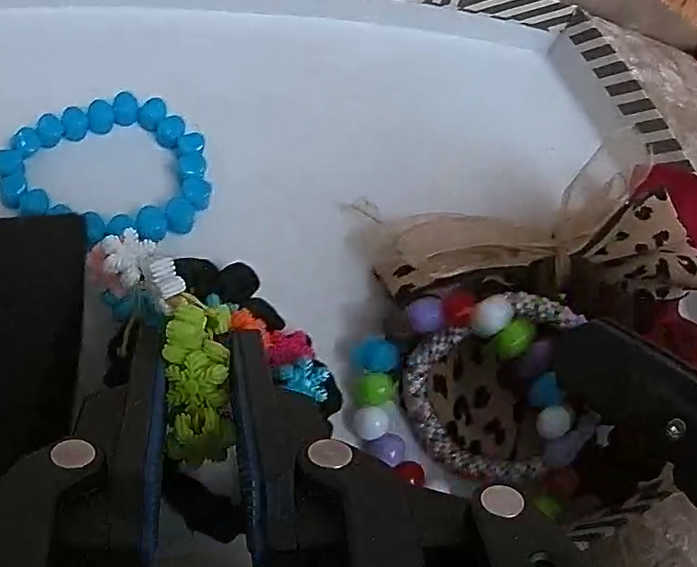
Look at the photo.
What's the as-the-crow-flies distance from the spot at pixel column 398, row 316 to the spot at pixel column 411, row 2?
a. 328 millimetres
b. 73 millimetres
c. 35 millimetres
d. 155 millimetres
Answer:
d.
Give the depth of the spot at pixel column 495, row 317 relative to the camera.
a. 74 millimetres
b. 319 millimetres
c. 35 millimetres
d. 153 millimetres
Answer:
d.
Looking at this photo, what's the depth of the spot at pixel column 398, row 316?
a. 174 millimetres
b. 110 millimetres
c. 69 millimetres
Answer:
a.
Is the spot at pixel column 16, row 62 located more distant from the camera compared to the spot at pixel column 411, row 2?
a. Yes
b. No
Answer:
b.
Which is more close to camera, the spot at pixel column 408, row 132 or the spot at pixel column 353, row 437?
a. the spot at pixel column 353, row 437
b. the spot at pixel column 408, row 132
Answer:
a.
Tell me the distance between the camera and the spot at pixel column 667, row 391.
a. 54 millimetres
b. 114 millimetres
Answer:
b.
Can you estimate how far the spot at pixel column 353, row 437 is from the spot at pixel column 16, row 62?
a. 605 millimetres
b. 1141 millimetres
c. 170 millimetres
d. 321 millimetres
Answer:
c.
